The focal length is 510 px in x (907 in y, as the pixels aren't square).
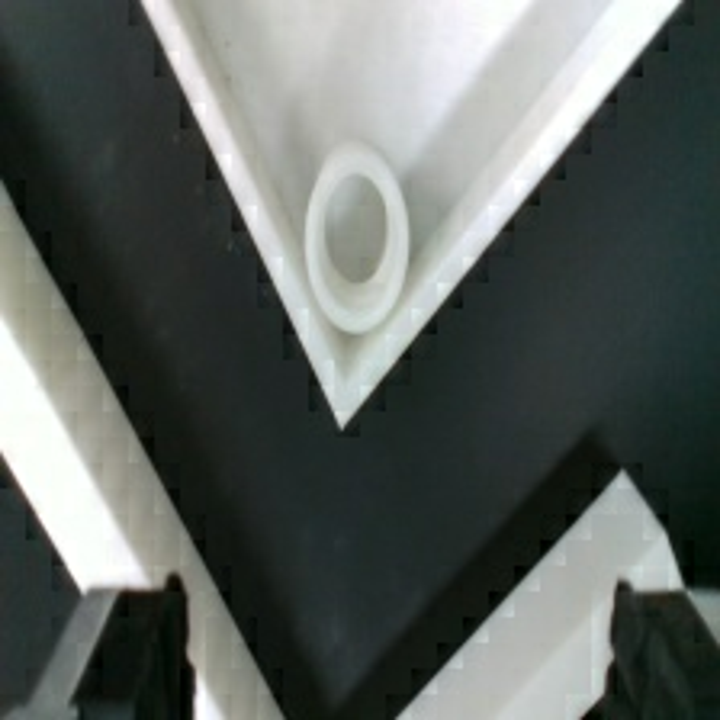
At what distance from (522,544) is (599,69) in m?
0.108

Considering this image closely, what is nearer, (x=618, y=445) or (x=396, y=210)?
(x=396, y=210)

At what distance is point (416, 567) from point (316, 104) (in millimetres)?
112

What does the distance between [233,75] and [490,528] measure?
141mm

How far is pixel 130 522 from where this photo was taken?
0.585 ft

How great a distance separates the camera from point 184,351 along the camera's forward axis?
193 millimetres

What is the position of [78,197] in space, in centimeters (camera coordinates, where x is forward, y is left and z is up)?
(18.2, 10.2, 3.1)

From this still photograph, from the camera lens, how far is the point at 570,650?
0.187 meters

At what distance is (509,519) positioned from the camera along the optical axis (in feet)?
0.690

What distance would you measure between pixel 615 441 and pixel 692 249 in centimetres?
5.0

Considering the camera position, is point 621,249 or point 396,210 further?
point 621,249

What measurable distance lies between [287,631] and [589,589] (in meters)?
0.120

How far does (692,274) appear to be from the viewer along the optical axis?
0.646 feet

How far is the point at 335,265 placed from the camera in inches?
7.36

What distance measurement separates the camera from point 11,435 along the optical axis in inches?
6.61

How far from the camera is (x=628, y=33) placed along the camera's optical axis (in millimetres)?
164

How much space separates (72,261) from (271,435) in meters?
0.080

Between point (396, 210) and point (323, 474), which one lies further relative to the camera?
point (323, 474)

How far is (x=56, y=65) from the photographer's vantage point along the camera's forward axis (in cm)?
17.5

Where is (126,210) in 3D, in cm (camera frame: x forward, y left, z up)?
(18.4, 8.6, 2.9)

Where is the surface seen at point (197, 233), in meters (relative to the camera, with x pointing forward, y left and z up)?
(0.186, 0.061, 0.025)
